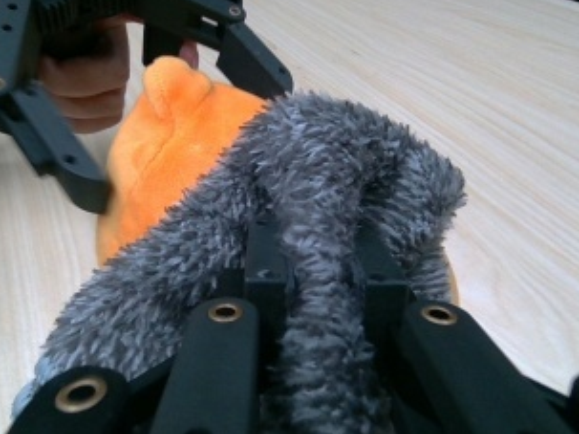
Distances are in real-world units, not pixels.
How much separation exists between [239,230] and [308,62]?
33.1 cm

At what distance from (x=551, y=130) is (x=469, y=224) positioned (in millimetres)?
119

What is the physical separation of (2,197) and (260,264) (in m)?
0.272

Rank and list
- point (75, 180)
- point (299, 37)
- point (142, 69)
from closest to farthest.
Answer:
1. point (75, 180)
2. point (142, 69)
3. point (299, 37)

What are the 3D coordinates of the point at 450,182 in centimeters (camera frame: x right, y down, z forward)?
(3.6, -0.8, 9.6)

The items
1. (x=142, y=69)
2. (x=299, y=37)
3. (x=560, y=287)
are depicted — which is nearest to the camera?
(x=560, y=287)

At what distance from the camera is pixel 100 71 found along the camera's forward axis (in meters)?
0.190

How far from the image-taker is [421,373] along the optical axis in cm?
6.3

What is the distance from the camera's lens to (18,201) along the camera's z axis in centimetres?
26.7

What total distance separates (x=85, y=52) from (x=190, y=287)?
0.154 meters

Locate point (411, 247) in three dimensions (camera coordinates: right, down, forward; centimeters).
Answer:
(2.7, 0.7, 9.4)

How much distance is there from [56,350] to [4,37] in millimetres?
111

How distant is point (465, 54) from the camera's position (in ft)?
1.262

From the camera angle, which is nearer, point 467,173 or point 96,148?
point 467,173

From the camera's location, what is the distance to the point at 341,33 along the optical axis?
1.393ft

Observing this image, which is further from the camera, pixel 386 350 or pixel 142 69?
pixel 142 69

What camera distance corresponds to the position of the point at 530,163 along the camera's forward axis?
27.9 centimetres

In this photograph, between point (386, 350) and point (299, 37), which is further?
point (299, 37)

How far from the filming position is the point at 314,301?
76 mm

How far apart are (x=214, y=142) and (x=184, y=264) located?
4.7cm

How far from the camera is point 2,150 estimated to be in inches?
12.11

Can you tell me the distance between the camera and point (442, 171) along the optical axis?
95mm

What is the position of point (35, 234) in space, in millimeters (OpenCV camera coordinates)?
(-157, 11, 247)
